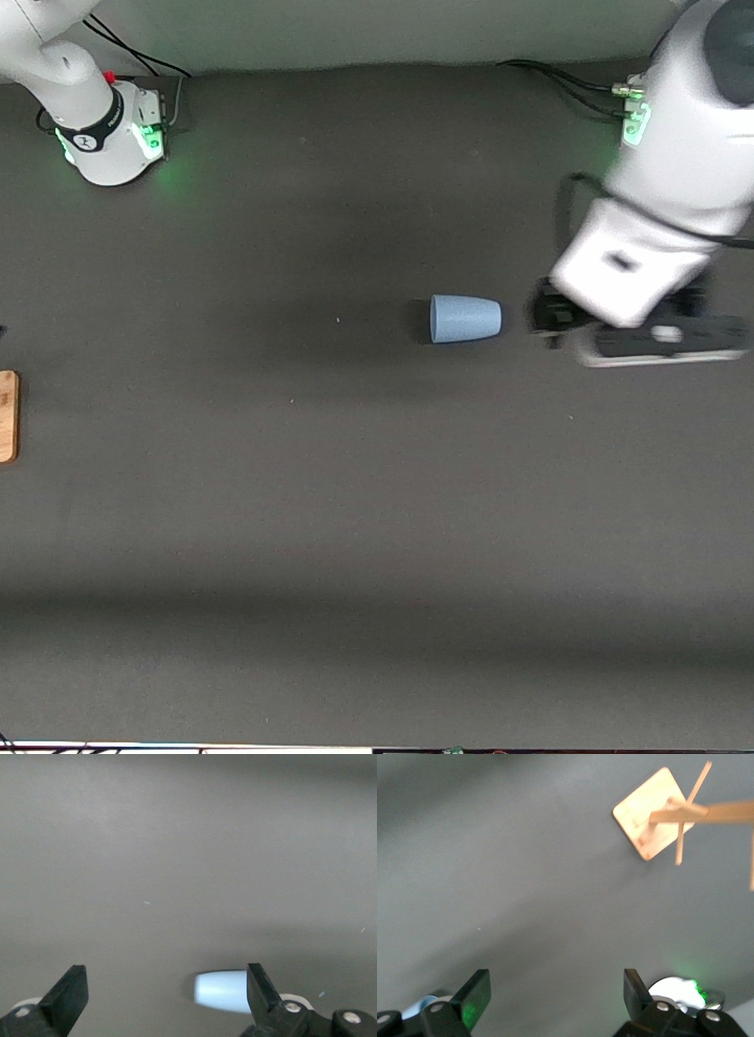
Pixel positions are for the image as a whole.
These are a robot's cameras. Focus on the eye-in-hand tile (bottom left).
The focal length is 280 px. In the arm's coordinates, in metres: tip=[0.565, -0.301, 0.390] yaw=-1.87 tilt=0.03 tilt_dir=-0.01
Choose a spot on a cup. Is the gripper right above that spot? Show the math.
Cup: pixel (222, 991)
Where the gripper would land: (182, 897)
Error right in the image ~ 0.074 m
Error up in the image ~ -0.177 m
Image right, in the arm's axes = (cos(yaw), sin(yaw)) = (cos(-1.87), sin(-1.87)) = (-0.295, -0.956)
Image up, in the arm's axes = (-sin(yaw), cos(yaw)) = (0.956, -0.295)
Move = error right * image right + error up * image up = 0.074 * (-0.295, -0.956) + (-0.177) * (0.956, -0.295) = (-0.191, -0.019) m
Goal = tip + move = (0.565, -0.301) + (-0.191, -0.019) = (0.374, -0.320) m
Distance to move = sqrt((-0.191)**2 + (-0.019)**2) = 0.192 m
Lined up (within 0.02 m)? 0.192 >= 0.02, so no
